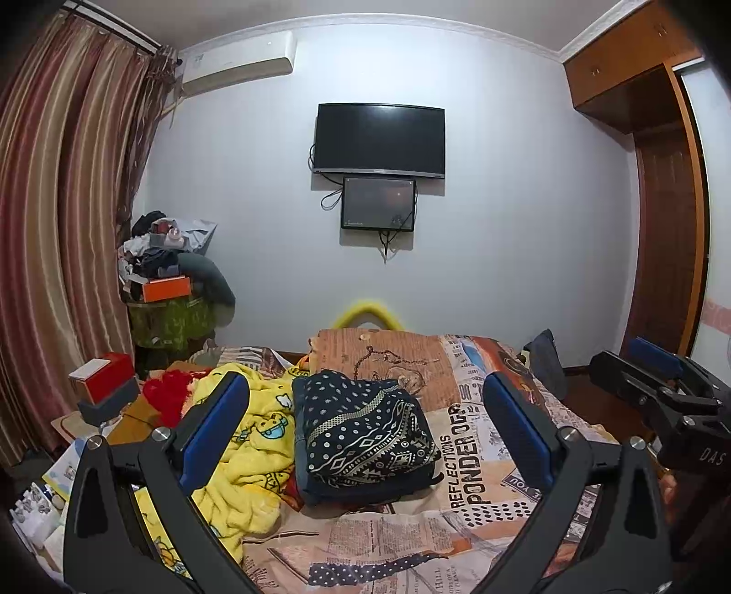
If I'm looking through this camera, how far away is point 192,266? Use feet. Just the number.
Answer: 4.3
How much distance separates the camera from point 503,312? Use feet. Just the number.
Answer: 5.3
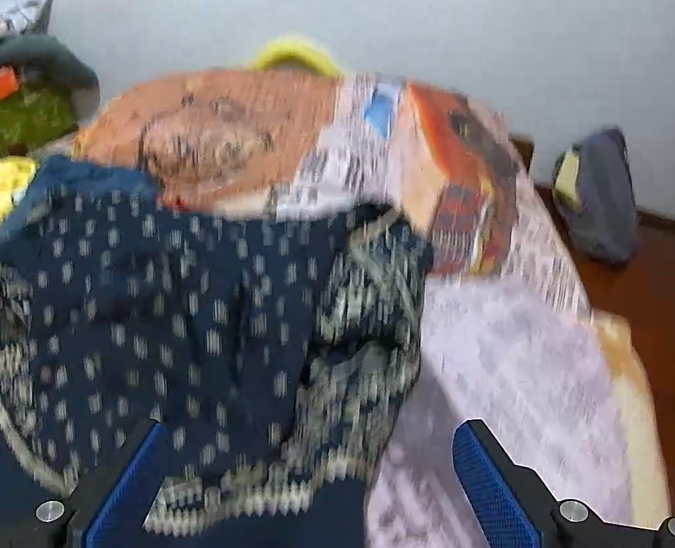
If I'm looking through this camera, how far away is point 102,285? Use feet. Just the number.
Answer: 0.9
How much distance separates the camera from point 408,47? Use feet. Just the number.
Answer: 4.0
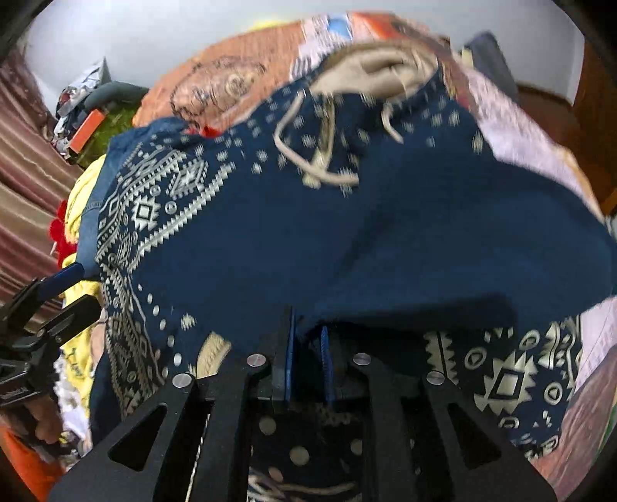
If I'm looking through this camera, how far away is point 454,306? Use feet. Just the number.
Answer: 0.3
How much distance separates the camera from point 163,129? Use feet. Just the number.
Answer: 0.8
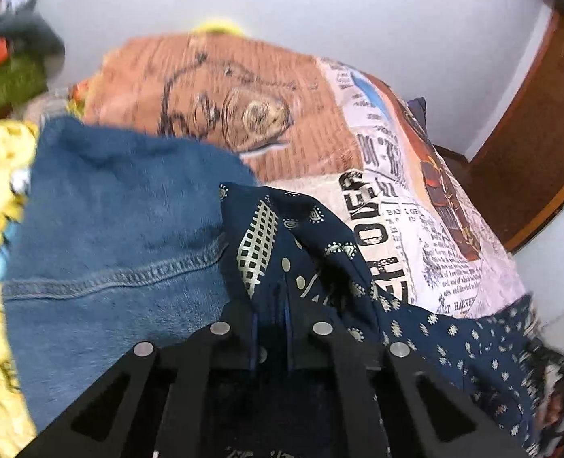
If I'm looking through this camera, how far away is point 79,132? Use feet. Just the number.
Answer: 0.5
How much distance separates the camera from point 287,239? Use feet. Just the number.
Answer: 0.5
